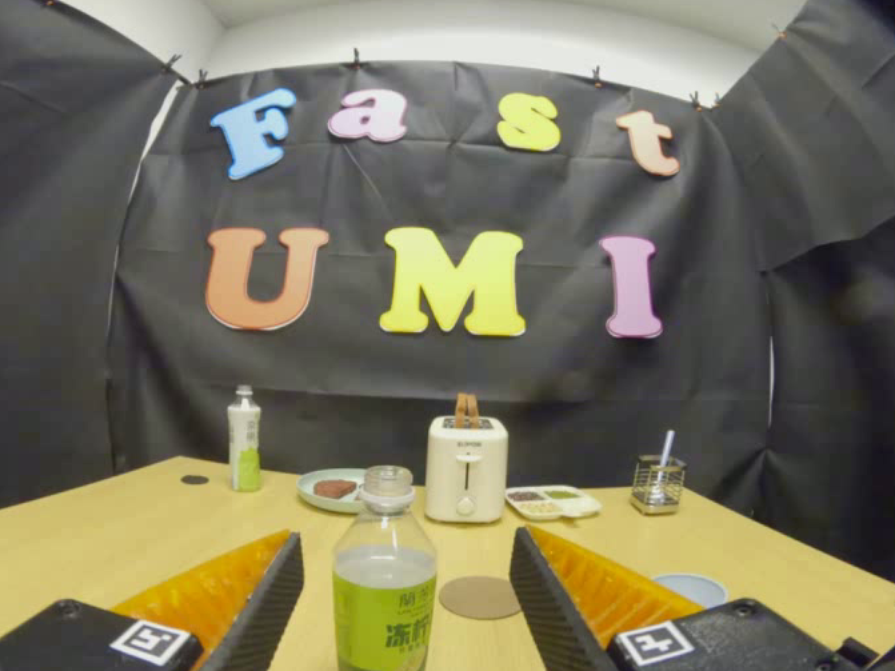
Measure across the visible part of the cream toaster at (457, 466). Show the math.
True span ≈ 11.6 cm
Endpoints: (427, 466), (506, 468)
Span in pixels = √((506 - 427)² + (468 - 466)²) = 79 px
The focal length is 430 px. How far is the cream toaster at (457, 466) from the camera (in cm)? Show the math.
Distance = focal length · true span / span in pixels = 430 · 11.6 / 79 = 63.1 cm
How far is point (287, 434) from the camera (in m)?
0.914
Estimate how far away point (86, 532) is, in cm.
38.2
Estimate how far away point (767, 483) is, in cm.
83.1
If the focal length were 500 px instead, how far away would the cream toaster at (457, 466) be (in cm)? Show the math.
Distance = focal length · true span / span in pixels = 500 · 11.6 / 79 = 73.4 cm
